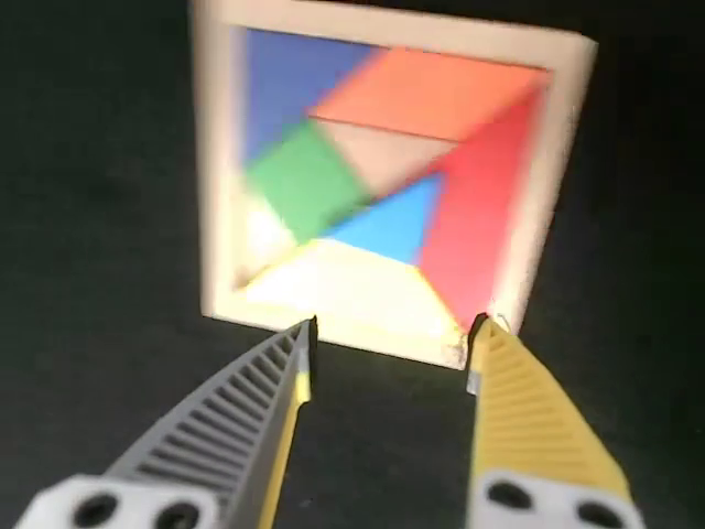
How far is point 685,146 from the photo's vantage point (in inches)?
6.46

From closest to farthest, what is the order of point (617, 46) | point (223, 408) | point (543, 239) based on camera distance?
point (223, 408)
point (617, 46)
point (543, 239)

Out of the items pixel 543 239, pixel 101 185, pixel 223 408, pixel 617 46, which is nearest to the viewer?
pixel 223 408

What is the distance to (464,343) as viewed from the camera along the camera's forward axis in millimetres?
198

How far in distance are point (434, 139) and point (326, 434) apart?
0.14m

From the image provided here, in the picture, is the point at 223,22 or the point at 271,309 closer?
the point at 223,22

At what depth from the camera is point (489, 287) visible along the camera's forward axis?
189 mm

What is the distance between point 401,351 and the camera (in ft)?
0.68

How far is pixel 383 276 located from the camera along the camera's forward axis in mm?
197

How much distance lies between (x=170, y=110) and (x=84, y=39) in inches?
1.62

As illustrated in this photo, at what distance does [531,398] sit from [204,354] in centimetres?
16.6

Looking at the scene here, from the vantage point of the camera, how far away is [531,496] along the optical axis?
2.76 inches

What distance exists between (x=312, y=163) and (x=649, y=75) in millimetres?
114

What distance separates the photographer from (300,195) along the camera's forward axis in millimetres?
193

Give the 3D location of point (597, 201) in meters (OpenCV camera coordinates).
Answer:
(0.089, -0.020, 0.175)

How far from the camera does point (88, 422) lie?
0.855ft

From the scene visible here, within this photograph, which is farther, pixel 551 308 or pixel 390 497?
pixel 390 497

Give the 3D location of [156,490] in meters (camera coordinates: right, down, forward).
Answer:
(-0.026, 0.033, 0.071)

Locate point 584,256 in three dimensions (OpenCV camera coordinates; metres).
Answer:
(0.088, -0.001, 0.182)

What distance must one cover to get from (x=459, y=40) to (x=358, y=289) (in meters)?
0.10

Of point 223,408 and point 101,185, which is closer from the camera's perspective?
point 223,408

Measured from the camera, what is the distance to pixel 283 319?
213 mm

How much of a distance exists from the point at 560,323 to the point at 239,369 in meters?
0.14
